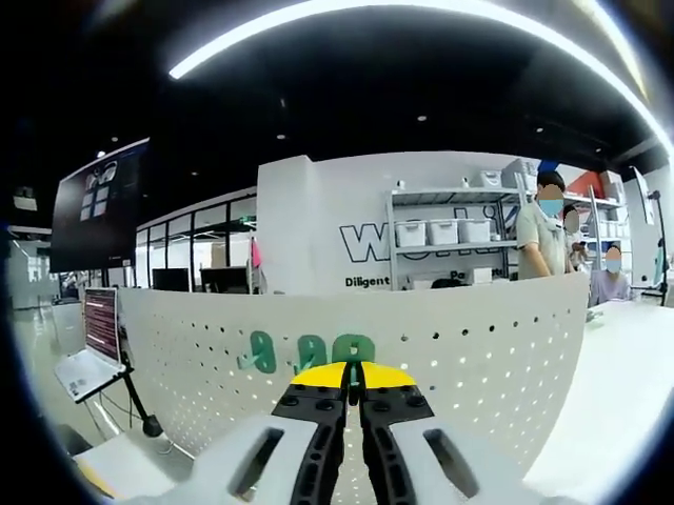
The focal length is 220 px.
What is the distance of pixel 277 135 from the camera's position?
95.68 inches

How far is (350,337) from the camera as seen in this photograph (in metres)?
0.126

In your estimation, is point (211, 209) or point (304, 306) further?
point (211, 209)

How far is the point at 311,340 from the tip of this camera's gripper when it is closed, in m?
0.069

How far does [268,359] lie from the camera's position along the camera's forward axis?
186 mm

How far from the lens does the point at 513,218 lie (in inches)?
95.49

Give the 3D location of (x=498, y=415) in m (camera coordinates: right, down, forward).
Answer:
(0.155, 0.163, 0.148)

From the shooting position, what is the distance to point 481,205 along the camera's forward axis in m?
2.505

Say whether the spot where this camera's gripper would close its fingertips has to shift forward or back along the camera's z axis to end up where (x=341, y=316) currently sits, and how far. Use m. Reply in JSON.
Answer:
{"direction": "forward", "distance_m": 0.048}

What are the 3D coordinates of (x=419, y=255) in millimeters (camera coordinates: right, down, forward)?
(844, -37, 2593)

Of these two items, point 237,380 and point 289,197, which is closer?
point 237,380

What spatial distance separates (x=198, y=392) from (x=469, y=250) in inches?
113.20

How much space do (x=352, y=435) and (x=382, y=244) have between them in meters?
2.538

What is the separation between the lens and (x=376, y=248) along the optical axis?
2664mm

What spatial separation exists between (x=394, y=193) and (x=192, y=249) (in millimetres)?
4081

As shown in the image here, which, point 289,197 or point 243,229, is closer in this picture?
point 289,197

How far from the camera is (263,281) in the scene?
263.1cm

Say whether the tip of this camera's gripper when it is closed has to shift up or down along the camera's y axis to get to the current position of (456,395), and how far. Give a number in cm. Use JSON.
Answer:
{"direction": "down", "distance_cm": 6.9}

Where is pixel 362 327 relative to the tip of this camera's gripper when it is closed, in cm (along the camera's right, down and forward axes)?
(-0.1, 0.0, 4.5)

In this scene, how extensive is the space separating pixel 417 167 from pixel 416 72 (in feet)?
4.223

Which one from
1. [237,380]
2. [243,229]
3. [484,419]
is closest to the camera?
[484,419]

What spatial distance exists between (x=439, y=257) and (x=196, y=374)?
8.836 ft

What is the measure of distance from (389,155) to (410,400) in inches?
118.76

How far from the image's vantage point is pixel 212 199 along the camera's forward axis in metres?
3.762

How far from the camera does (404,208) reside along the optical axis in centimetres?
261.4

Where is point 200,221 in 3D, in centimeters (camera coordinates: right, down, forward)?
(-303.0, -74.9, 376.5)

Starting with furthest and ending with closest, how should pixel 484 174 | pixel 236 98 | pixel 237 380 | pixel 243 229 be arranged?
pixel 243 229 > pixel 484 174 > pixel 236 98 > pixel 237 380
